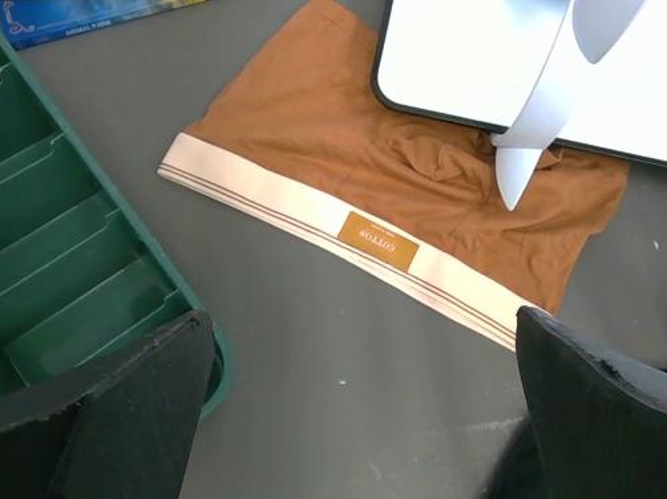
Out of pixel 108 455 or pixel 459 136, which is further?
pixel 459 136

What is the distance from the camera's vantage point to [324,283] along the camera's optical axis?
1.233 ft

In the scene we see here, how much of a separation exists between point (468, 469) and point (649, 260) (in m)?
0.221

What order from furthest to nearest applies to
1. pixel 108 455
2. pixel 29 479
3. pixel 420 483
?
pixel 420 483
pixel 108 455
pixel 29 479

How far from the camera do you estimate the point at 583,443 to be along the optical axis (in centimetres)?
9.9

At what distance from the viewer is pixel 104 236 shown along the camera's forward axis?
0.318 m

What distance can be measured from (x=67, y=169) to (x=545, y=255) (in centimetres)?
33.8

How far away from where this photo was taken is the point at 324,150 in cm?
39.6

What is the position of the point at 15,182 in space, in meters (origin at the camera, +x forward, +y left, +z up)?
(0.319, 0.191, 0.040)

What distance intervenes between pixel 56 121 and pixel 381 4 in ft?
0.946

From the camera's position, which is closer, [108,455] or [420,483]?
[108,455]

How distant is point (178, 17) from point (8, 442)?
17.14 inches

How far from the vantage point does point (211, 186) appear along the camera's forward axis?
388 millimetres

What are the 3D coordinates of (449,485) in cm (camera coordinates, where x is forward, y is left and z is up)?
(34.0, -7.8, -15.8)

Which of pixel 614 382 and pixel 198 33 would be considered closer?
pixel 614 382

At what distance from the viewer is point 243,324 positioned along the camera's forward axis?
1.194 ft

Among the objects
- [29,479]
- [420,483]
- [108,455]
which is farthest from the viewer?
[420,483]

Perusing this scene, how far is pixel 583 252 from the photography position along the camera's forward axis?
399mm

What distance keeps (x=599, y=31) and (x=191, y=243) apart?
0.289 metres

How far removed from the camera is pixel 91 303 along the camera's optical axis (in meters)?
0.356

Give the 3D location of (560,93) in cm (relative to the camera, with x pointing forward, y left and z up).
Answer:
(29.7, -13.3, 9.2)

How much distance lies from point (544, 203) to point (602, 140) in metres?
0.064

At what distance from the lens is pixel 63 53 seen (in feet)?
1.373
